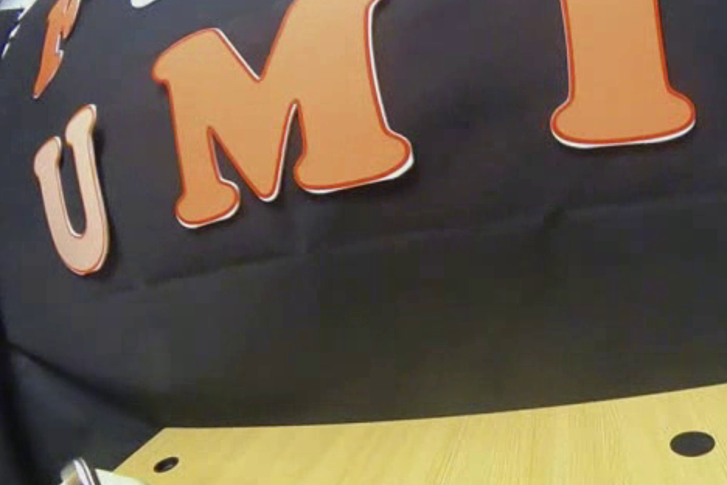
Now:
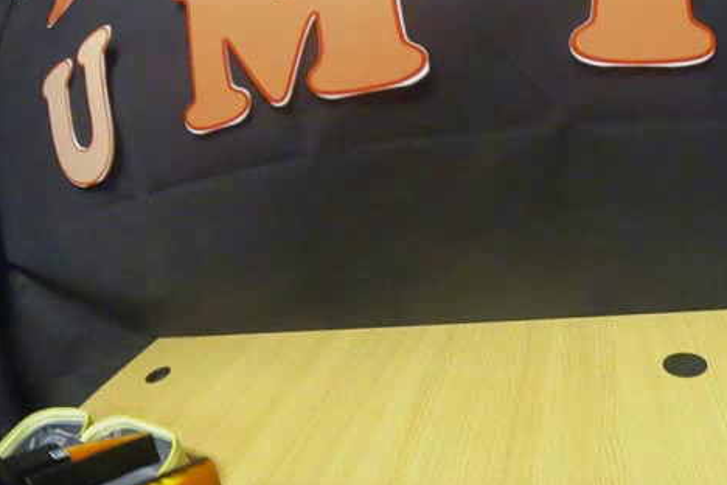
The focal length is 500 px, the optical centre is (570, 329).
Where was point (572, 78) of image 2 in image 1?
[556, 161]
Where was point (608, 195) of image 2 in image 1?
[601, 277]
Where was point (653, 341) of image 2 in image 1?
[659, 421]
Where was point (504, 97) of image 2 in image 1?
[490, 185]
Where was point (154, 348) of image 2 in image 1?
[161, 438]
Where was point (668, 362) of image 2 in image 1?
[676, 442]
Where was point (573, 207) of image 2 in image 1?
[568, 292]
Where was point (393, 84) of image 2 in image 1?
[379, 178]
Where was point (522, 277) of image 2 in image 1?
[523, 364]
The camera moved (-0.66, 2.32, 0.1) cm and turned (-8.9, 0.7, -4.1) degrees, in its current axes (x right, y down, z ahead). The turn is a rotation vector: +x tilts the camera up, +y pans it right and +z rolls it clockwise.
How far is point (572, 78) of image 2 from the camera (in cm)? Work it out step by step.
Match in image 1: (556, 161)
Lens distortion: too large to triangulate
Depth ≈ 48.7 cm
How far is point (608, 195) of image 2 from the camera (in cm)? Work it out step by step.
Match in image 1: (601, 277)
Lens distortion: too large to triangulate
Depth ≈ 58.0 cm
